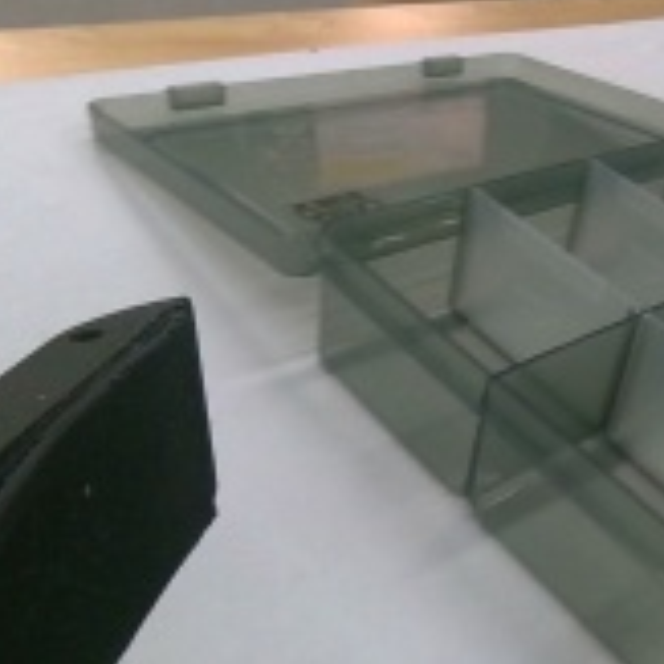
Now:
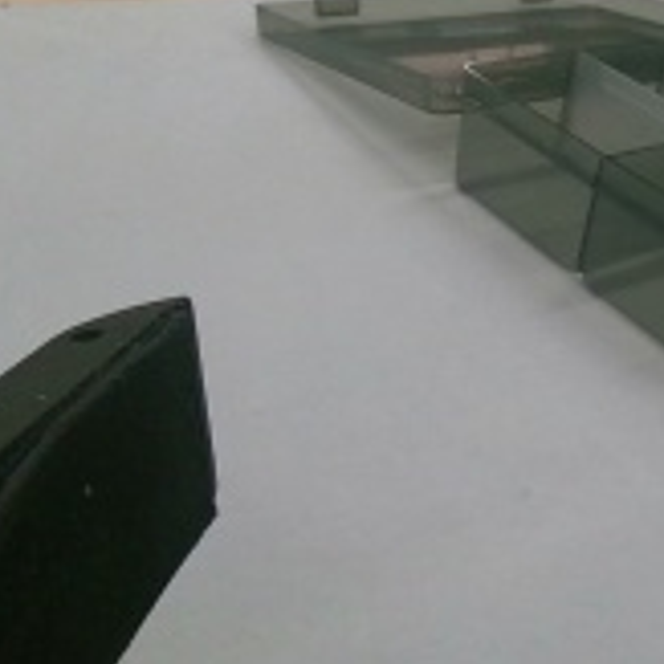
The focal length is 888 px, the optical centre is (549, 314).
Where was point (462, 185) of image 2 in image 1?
[327, 360]
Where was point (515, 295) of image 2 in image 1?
[382, 541]
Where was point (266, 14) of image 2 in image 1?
[101, 115]
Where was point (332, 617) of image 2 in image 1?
out of view
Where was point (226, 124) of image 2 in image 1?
[28, 279]
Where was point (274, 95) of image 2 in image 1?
[101, 229]
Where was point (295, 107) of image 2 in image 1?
[125, 247]
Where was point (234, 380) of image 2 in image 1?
out of view
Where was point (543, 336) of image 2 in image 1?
[415, 612]
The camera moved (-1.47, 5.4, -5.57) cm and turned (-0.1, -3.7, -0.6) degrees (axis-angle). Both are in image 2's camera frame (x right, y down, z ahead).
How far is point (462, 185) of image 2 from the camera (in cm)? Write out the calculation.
Same point in image 1: (327, 360)
Lens distortion: small
With the camera's turn undone = (327, 360) rotated by (0.1, 3.7, 0.6) degrees = (387, 356)
Shift in y = 356 - 185 = 171 px
Pixels from centre = 356 - 314 = 42 px
Depth = (focal length * move down - pixels from centre * move ahead) / shift = (888 * 5.4 - 42 * (-5.57)) / 171 = (4795.2 - (-233.94)) / 171 = 5029.14 / 171 = 29.4 cm
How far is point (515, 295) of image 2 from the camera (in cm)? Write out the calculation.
Same point in image 1: (382, 541)
Lens distortion: small
With the camera's turn undone = (382, 541) rotated by (0.1, 3.7, 0.6) degrees = (438, 536)
Shift in y = 536 - 295 = 241 px
Pixels from centre = 536 - 314 = 222 px
Depth = (focal length * move down - pixels from centre * move ahead) / shift = (888 * 5.4 - 222 * (-5.57)) / 241 = (4795.2 - (-1236.54)) / 241 = 6031.74 / 241 = 25.0 cm
